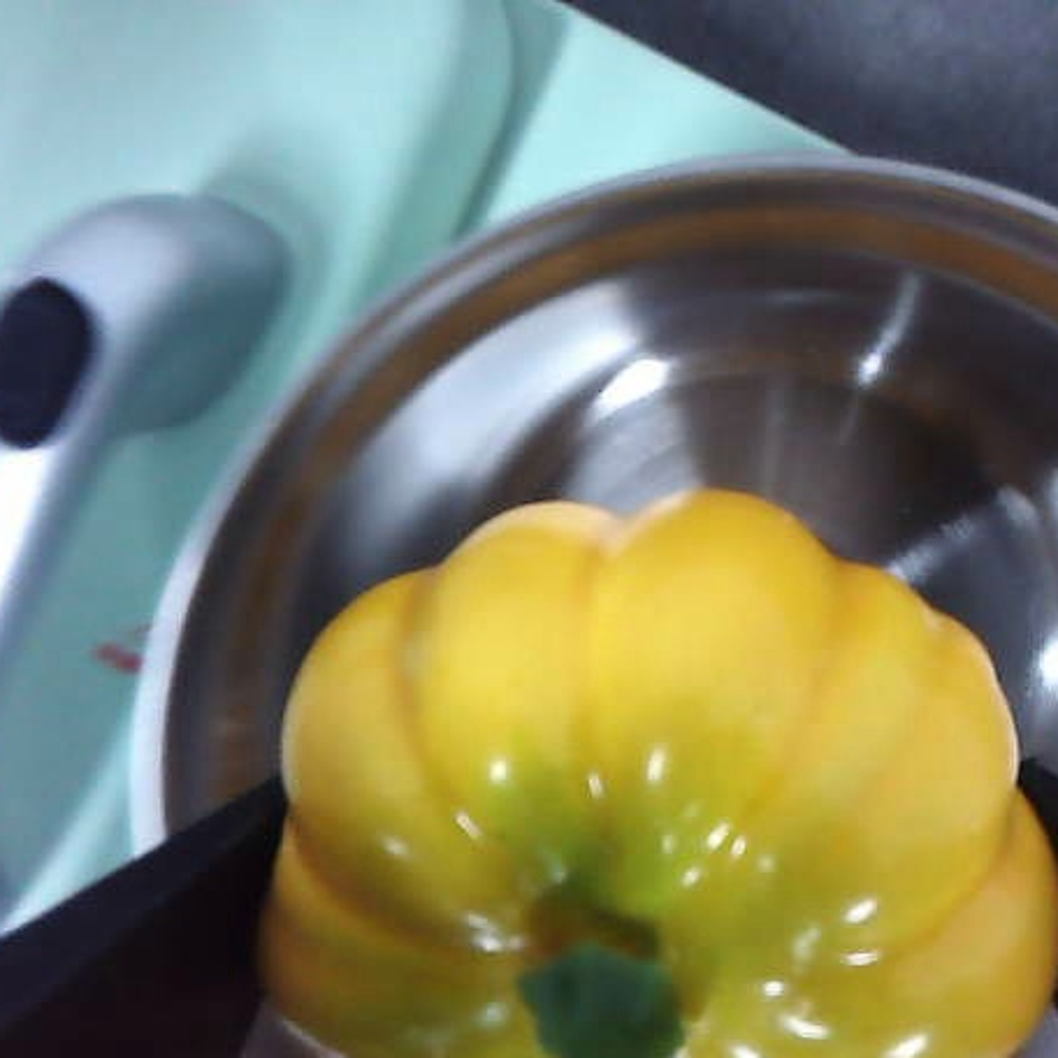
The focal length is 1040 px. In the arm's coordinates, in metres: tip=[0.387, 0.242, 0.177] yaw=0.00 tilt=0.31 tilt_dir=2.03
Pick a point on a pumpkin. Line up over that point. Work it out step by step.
Pumpkin: at (660, 766)
Spot straight below the gripper: (662, 804)
Gap right in the image ≈ 0.004 m
Gap up in the image ≈ 0.016 m
Image right, in the arm's axes = (cos(yaw), sin(yaw)) = (cos(0.00), sin(0.00)) = (1.000, 0.000)
Image up, in the arm's axes = (-sin(yaw), cos(yaw)) = (0.000, 1.000)
Move = gap right × image right + gap up × image up = 0.004 × (1.000, 0.000) + 0.016 × (0.000, 1.000) = (0.004, 0.016) m
Target = tip + move = (0.387, 0.242) + (0.004, 0.016) = (0.391, 0.258) m
Length of the move = √(0.004² + 0.016²) = 0.016 m
Lined up to begin with (within 0.02 m)? 0.016 < 0.02, so yes
